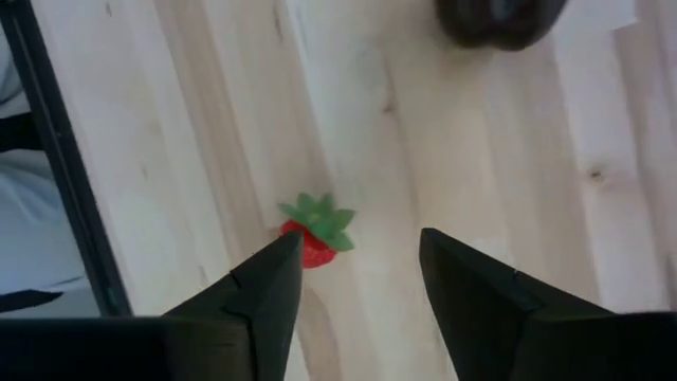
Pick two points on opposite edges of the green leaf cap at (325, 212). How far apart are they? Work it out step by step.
Actual span ≈ 2.3 cm
Edges: (311, 233), (334, 201)
Span in pixels = √((334 − 311)² + (233 − 201)²) = 39 px
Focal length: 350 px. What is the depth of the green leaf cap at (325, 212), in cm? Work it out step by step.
Distance from the camera = focal length × actual span ÷ span in pixels = 350 × 2.3 ÷ 39 = 20.6 cm
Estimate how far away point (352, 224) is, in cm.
20.2
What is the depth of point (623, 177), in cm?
18.9
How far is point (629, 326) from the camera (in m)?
0.040
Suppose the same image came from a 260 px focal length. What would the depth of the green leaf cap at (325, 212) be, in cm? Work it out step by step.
Distance from the camera = focal length × actual span ÷ span in pixels = 260 × 2.3 ÷ 39 = 15.3 cm
